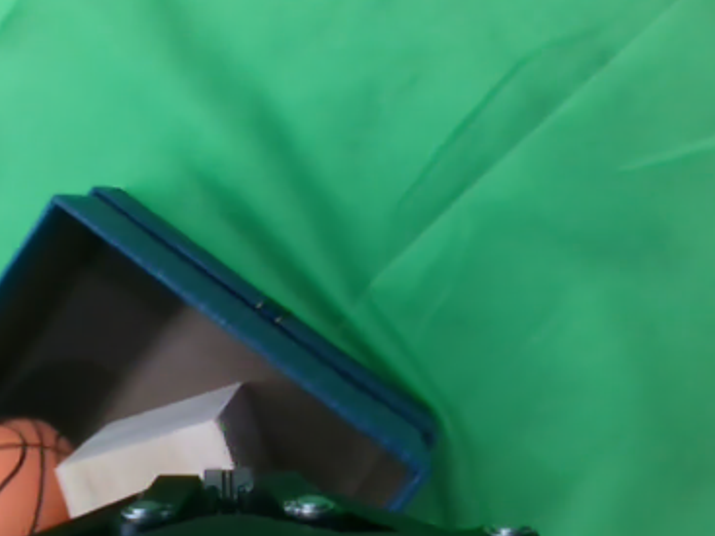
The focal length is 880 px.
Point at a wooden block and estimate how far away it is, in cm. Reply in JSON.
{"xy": [188, 437], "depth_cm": 28.5}
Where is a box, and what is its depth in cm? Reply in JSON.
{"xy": [117, 328], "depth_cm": 35.0}
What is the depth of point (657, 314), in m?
0.33
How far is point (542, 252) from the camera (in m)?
0.33
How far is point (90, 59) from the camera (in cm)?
35.0
